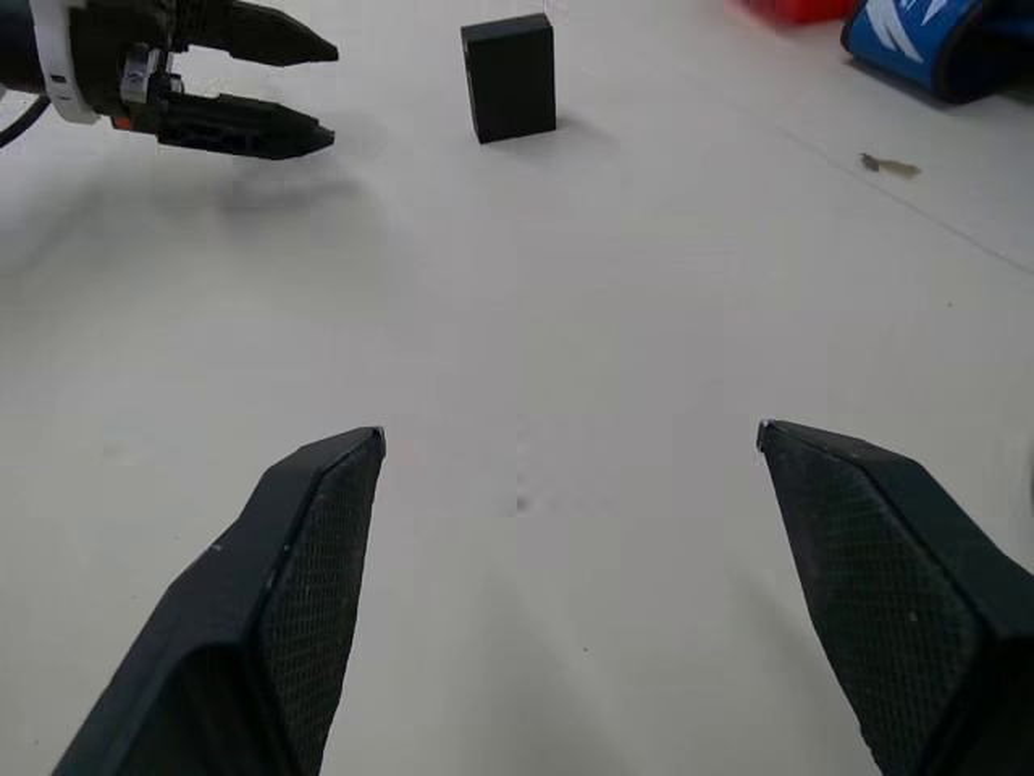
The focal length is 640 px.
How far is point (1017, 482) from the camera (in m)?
0.182
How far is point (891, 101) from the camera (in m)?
0.330
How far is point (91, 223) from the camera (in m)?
0.324
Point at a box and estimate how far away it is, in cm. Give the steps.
Location: (509, 78)
Opposite edges: (467, 84), (555, 72)
Size in the image = sqrt((555 - 467)^2 + (84 - 72)^2) = 89 px
True size: about 4.5 cm
Depth = focal length * true size / size in the image = 640 * 4.5 / 89 = 32.4 cm
